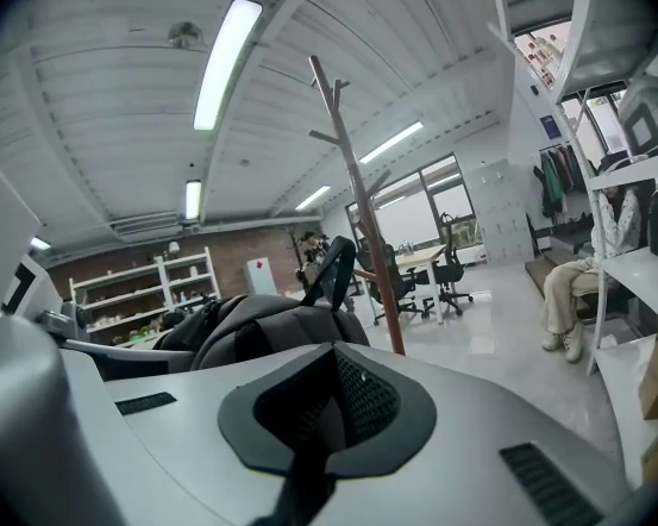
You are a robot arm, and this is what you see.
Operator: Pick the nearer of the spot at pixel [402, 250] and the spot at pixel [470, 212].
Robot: Comparing how far the spot at pixel [402, 250] and the spot at pixel [470, 212] are from the camera, the nearer is the spot at pixel [402, 250].
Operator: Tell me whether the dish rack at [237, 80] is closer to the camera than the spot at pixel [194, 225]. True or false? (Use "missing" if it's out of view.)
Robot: missing
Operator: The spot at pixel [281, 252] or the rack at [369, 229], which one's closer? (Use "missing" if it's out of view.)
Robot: Looking at the rack at [369, 229] and the spot at pixel [281, 252], what sits nearer the lens is the rack at [369, 229].
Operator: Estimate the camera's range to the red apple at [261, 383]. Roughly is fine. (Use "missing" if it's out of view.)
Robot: missing
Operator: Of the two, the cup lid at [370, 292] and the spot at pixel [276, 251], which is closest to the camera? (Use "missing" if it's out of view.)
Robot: missing
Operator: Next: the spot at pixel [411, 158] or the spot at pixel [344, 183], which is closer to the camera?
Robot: Measured from the camera, the closer of the spot at pixel [411, 158] and the spot at pixel [344, 183] is the spot at pixel [411, 158].
